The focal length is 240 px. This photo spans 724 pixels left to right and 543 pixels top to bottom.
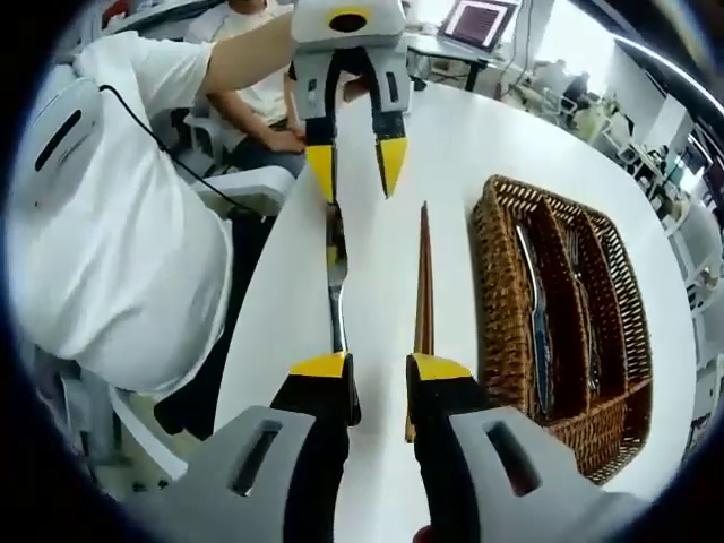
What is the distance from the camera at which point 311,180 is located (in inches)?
10.70

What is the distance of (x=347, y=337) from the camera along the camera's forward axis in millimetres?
180

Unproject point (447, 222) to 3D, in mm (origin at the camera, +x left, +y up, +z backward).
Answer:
(-78, 34, -254)

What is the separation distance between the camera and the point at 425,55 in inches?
18.75

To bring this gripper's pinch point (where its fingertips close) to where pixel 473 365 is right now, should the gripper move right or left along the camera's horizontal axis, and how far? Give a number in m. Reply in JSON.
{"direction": "right", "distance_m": 0.070}

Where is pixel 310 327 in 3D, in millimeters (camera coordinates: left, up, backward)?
(53, -60, -181)

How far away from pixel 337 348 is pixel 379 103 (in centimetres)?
18.9

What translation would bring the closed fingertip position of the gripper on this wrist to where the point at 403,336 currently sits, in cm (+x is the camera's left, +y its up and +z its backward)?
(-1.0, -1.2, -5.7)

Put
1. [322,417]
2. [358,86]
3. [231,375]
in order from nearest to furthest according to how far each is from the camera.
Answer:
[322,417] < [231,375] < [358,86]

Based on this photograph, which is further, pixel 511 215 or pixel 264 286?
pixel 511 215

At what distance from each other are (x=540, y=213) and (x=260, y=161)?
68.1 centimetres

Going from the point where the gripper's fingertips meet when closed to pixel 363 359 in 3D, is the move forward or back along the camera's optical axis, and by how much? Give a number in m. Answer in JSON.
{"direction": "forward", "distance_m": 0.044}

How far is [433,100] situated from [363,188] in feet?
1.198

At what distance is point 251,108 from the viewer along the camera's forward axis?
57.7cm

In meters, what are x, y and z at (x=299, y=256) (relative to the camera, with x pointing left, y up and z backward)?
(0.071, -0.003, -0.215)

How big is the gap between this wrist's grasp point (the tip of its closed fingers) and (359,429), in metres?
0.079

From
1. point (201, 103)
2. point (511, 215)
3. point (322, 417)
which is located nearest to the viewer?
point (322, 417)

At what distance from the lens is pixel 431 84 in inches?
20.99

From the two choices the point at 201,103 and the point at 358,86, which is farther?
the point at 201,103

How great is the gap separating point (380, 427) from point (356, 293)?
0.369 feet

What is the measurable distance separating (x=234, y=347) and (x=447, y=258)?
0.211 meters

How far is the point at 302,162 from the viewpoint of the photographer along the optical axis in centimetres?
60.6

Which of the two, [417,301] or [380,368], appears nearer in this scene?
[380,368]

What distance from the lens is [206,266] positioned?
257 millimetres

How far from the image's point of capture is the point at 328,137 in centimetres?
15.8

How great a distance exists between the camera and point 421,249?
23.1 centimetres

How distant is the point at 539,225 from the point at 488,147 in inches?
7.68
